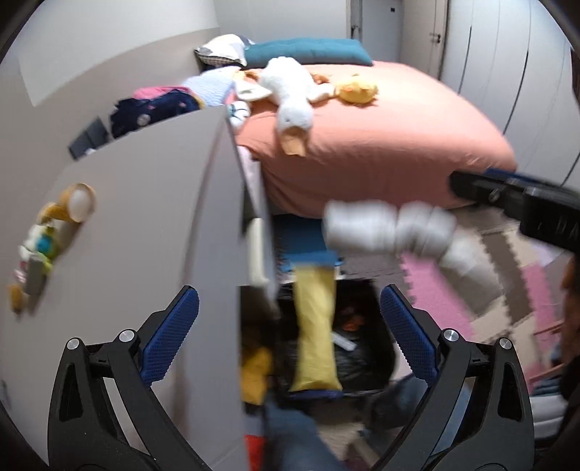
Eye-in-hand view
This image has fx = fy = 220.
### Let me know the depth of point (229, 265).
Approximately 291 millimetres.

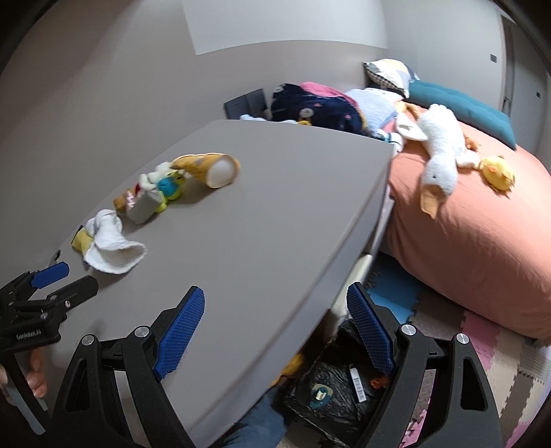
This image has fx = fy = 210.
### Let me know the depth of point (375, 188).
Approximately 251 millimetres.

